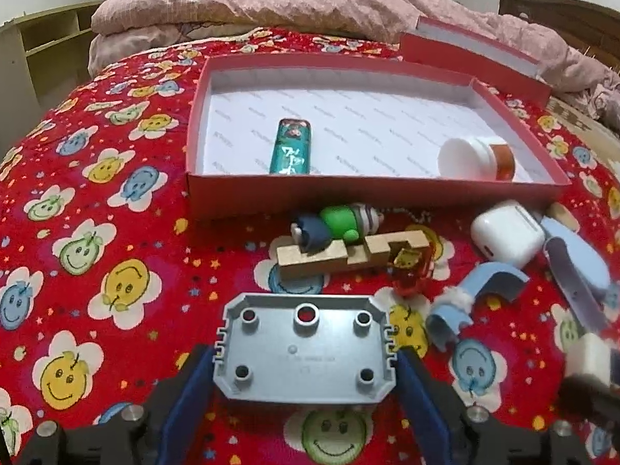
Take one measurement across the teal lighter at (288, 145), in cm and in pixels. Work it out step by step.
Real size ≈ 2.2 cm
Opposite edges: (274, 145), (310, 147)
Size in the image = sqrt((310 - 274)^2 + (147 - 145)^2) = 36 px
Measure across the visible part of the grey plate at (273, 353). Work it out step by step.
Real size ≈ 6.7 cm
Opposite edges: (215, 346), (390, 351)
Size in the image = sqrt((390 - 215)^2 + (351 - 346)^2) = 175 px
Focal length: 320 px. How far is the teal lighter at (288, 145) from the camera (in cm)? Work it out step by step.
Distance from the camera = focal length * real size / size in the image = 320 * 2.2 / 36 = 19.6 cm
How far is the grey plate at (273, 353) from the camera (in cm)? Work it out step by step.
Distance from the camera = focal length * real size / size in the image = 320 * 6.7 / 175 = 12.3 cm
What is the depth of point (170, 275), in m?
0.149
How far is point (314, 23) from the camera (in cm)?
60.4
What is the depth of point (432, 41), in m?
0.394
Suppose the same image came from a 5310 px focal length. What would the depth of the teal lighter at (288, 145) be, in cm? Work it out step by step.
Distance from the camera = focal length * real size / size in the image = 5310 * 2.2 / 36 = 324.5 cm
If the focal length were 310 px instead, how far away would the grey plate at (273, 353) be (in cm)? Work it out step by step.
Distance from the camera = focal length * real size / size in the image = 310 * 6.7 / 175 = 11.9 cm
